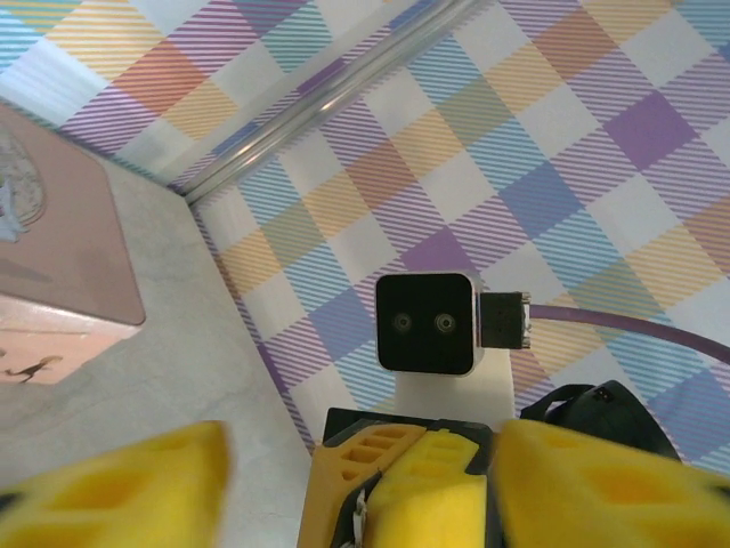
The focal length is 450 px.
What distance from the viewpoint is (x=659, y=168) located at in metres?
0.63

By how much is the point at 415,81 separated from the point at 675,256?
469mm

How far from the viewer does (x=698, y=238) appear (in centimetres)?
60.6

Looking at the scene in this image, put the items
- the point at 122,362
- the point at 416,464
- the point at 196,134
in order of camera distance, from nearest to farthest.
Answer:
the point at 416,464 → the point at 122,362 → the point at 196,134

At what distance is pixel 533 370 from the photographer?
63.6 cm

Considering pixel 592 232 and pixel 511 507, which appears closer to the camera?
pixel 511 507

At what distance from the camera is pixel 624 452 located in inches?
2.92

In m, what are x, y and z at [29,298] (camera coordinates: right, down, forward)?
(-0.183, 0.013, 0.246)

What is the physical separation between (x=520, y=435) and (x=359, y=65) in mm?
756

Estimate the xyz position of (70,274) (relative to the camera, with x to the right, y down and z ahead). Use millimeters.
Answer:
(-185, -1, 284)

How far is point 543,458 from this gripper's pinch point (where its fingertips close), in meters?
0.04

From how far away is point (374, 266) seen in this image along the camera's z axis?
71.4 cm

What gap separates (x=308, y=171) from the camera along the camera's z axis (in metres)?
0.77

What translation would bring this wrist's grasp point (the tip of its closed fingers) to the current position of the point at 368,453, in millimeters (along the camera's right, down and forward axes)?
(2, 16, 37)

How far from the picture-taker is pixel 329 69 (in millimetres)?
725

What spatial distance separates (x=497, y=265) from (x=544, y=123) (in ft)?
0.75

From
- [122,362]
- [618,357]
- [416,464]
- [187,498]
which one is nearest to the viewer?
[187,498]

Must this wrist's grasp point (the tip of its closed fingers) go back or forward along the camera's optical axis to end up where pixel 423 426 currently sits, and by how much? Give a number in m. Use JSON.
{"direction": "forward", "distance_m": 0.077}

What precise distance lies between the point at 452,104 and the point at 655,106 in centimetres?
29.1

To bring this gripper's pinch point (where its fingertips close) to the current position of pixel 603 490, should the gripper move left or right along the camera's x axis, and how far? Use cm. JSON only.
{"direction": "right", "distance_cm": 3.7}

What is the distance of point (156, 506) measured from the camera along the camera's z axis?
63 millimetres

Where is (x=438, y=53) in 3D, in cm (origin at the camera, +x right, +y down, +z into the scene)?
(13.2, -36.7, 73.6)

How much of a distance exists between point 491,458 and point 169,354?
423 mm

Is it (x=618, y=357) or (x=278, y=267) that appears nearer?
(x=618, y=357)

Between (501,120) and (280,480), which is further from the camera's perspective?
(501,120)

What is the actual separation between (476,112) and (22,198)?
62.0cm

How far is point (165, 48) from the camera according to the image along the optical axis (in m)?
0.54
